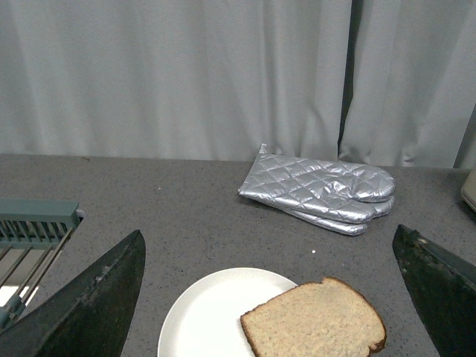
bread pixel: (312, 323)
